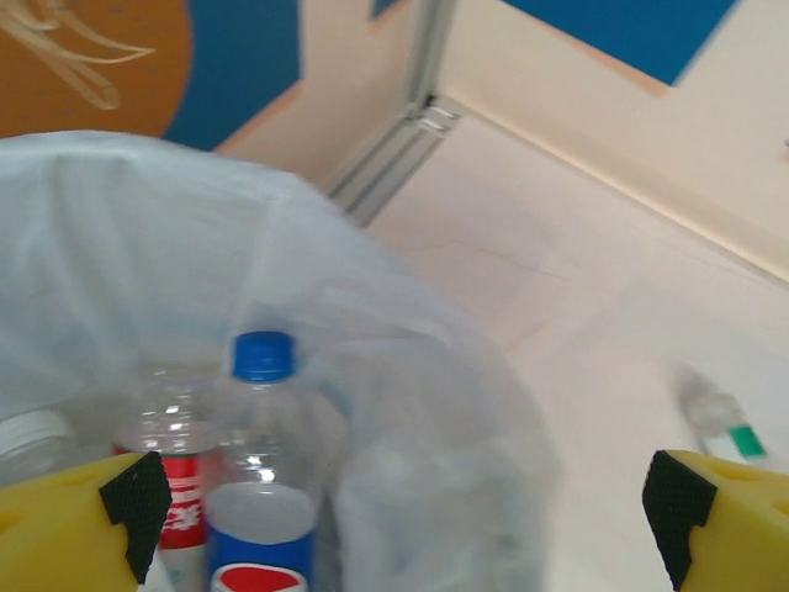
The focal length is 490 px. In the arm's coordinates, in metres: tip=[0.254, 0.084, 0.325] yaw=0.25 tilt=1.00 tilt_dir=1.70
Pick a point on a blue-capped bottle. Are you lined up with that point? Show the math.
Blue-capped bottle: pixel (259, 493)
Going straight down, the gripper lands at: (330, 554)
Error right in the picture ~ -0.042 m
Error up in the picture ~ 0.020 m
Picture right, in the arm's axes = (cos(yaw), sin(yaw)) = (cos(0.25), sin(0.25)) = (0.969, 0.247)
Picture up, in the arm's axes = (-sin(yaw), cos(yaw)) = (-0.247, 0.969)
Move = error right * picture right + error up * picture up = -0.042 * (0.969, 0.247) + 0.020 * (-0.247, 0.969) = (-0.046, 0.009) m
Target = tip + move = (0.254, 0.084) + (-0.046, 0.009) = (0.208, 0.093) m
Length of the move = sqrt((-0.046)**2 + 0.009**2) = 0.047 m
Lined up (within 0.02 m)? 0.047 >= 0.02, so no
